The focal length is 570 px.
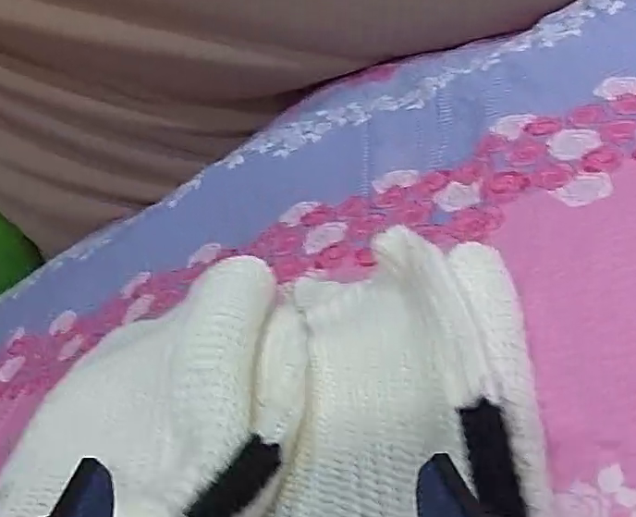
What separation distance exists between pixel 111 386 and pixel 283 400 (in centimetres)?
9.0

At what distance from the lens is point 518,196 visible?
0.34 metres

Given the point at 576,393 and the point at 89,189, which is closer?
the point at 576,393

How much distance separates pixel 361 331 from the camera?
0.27 metres

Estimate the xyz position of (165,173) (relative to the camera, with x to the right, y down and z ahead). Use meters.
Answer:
(-0.218, -0.126, 0.807)

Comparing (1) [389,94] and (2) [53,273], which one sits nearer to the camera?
(1) [389,94]

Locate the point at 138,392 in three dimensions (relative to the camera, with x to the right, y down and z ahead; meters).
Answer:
(-0.084, 0.062, 0.252)

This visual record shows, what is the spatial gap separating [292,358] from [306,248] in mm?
178

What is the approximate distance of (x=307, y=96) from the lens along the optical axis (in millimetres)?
702

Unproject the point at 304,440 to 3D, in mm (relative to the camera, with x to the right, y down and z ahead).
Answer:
(-5, 77, 234)

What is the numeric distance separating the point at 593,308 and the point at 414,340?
0.287ft

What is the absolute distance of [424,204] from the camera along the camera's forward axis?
1.299ft

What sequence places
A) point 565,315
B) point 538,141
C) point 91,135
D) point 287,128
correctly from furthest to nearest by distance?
point 91,135 > point 287,128 > point 538,141 > point 565,315

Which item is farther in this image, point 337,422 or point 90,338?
point 90,338

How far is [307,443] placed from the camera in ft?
0.76

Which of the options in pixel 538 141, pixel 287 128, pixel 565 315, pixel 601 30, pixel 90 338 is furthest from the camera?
pixel 287 128

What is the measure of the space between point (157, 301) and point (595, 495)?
1.352 ft

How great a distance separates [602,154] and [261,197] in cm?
31.9

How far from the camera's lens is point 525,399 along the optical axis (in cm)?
19.7

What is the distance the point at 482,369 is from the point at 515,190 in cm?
17.8

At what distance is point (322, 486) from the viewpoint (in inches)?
8.29

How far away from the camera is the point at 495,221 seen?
0.34 m

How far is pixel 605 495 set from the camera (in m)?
0.17
